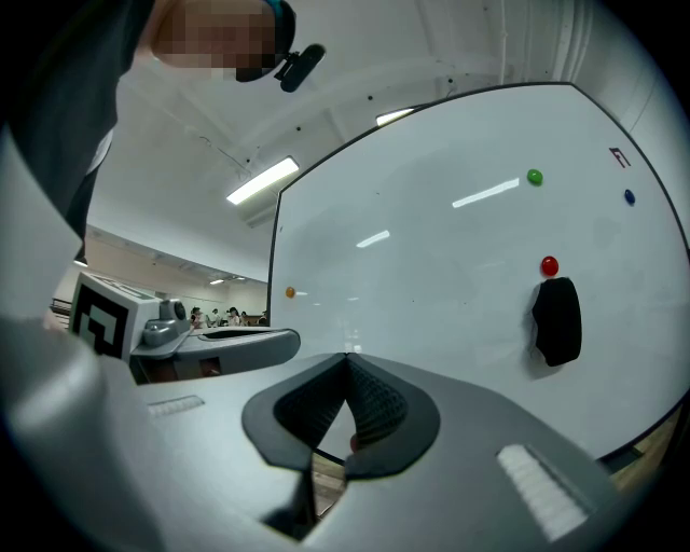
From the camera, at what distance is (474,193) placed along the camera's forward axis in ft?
0.754

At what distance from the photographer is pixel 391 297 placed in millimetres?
285

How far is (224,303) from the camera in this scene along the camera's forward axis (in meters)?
5.113

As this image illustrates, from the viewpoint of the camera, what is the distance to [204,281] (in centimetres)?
455.1

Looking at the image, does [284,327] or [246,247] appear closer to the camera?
[284,327]

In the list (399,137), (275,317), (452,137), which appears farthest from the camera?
(275,317)

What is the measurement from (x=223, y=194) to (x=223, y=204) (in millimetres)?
300

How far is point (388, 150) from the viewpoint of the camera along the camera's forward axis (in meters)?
0.357

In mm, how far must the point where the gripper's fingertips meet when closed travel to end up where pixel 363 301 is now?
212

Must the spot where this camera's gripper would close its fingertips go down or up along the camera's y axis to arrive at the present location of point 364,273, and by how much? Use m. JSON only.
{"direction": "up", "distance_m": 0.052}

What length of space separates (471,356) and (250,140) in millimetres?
3221

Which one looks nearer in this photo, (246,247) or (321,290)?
(321,290)

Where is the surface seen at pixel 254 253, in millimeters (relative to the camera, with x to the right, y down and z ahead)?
(-2300, -477, 3739)

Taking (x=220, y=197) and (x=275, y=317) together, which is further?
(x=220, y=197)

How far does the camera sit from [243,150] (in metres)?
2.004

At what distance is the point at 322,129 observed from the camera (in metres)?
1.946

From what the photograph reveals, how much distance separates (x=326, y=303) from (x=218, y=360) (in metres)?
0.281

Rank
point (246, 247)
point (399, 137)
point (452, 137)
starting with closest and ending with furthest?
point (452, 137) → point (399, 137) → point (246, 247)

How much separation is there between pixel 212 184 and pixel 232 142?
1112mm

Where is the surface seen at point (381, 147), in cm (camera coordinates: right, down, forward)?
(9.3, -34.3, 37.4)

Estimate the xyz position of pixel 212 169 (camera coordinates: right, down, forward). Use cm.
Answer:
(-241.4, -186.0, 213.8)

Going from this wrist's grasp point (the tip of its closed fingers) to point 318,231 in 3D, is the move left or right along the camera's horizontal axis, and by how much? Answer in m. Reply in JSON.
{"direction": "left", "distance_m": 0.071}

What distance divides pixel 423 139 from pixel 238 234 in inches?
162.75

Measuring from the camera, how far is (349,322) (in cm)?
32.1

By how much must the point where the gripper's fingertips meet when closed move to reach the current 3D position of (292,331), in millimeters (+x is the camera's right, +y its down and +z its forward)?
(-44, 2, 36)

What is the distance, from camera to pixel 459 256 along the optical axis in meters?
0.232

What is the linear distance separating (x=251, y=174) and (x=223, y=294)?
5.046 meters
